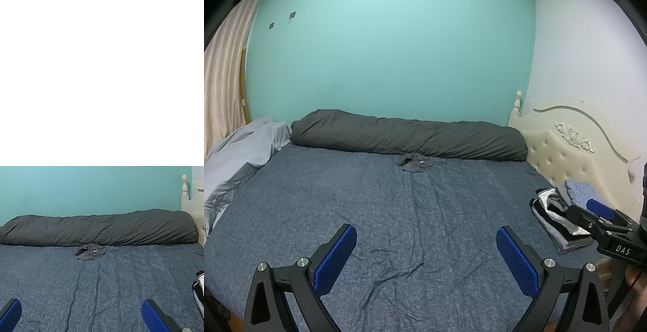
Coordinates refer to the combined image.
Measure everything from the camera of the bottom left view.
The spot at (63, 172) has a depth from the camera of 1.20m.
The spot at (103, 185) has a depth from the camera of 1.25m.
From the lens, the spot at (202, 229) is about 0.95m away.
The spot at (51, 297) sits 0.64m from the camera.
